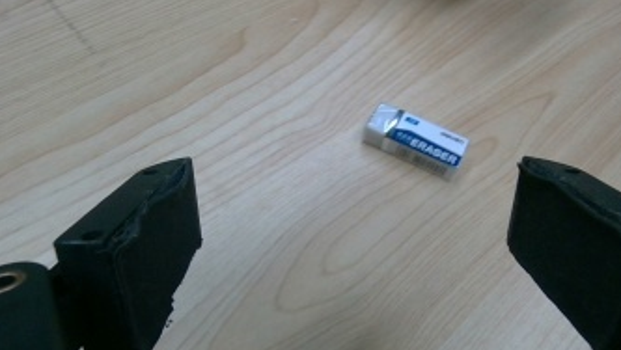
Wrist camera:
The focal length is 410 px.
Estimate depth: the eraser located at (416, 140). [millimeters] Digits only.
173
I want the one farther from the camera, the spot at pixel (543, 23) or the spot at pixel (168, 90).
spot at pixel (543, 23)
Range to the spot at pixel (347, 19)? [millimeters] Digits only.
231
how far away is the spot at pixel (489, 19) from the camera in this shot
[millimeters] Digits only.
237
I want to know how far the eraser located at (416, 140) is from the spot at pixel (202, 38). [millimeters] Digits only.
125
Between the spot at pixel (543, 23) and the spot at pixel (347, 19), how far is it? [millimeters] Digits only.
118
How far into the scene is the spot at pixel (202, 38), counting from the camera? [millimeters] Digits only.
217
Distance, the spot at pixel (183, 306) to the spot at pixel (168, 90)? [millimeters] Digits only.
105
